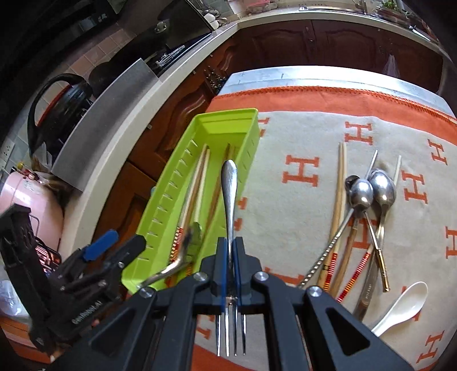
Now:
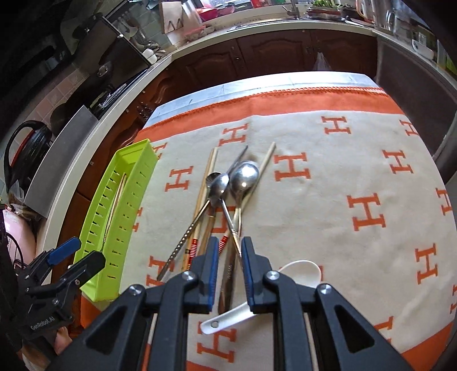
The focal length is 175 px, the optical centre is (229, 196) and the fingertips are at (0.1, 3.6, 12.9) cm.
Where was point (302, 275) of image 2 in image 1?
[417, 294]
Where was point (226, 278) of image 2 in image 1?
[364, 297]
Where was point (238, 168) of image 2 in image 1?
[375, 176]
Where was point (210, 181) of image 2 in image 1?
[350, 185]
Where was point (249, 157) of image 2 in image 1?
[380, 166]
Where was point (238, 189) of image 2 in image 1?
[382, 202]
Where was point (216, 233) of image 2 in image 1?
[358, 249]
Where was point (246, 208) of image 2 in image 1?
[386, 224]
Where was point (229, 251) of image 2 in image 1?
[369, 270]
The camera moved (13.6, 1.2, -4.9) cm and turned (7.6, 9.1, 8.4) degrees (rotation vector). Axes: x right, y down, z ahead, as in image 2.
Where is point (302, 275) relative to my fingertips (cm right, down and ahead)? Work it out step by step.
Match in image 1: (417, 294)
Lens distortion: too large to triangulate
Estimated depth ≈ 14.8 cm
Right of the camera ≈ 7.1 cm
Down from the camera ≈ 7.7 cm
From the fingertips = (right, down, depth) − fingertips = (7.1, 7.7, 14.8) − (0.1, 3.6, 12.9) = (7.0, 4.1, 1.9) cm
Between the fingers? no
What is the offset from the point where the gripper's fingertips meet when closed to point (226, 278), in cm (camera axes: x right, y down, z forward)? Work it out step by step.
Match in image 1: (364, 297)
Lens distortion: too large to triangulate
Estimated depth ≈ 17.2 cm
Right of the camera ≈ -0.2 cm
Down from the camera ≈ 8.7 cm
From the fingertips = (right, down, depth) − fingertips = (-0.2, 8.7, 17.2) − (0.1, 3.6, 12.9) = (-0.3, 5.1, 4.3) cm
Between the fingers? no
